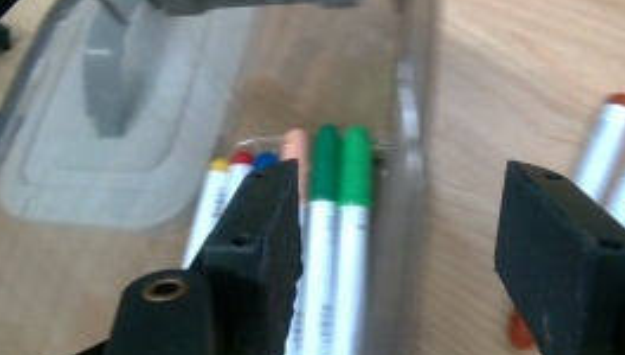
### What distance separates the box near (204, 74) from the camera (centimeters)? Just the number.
35.2

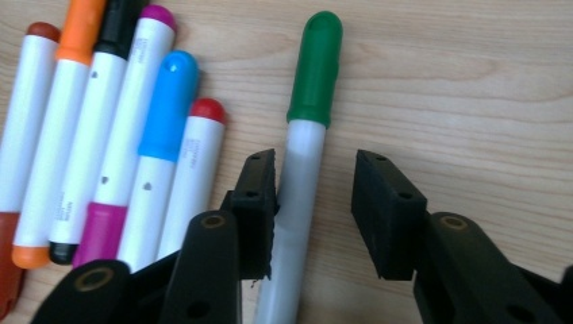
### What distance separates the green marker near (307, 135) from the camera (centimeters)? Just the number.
10.9

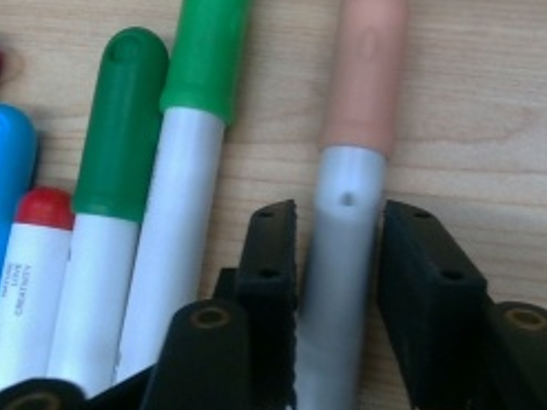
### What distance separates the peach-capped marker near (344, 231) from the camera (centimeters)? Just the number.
8.9

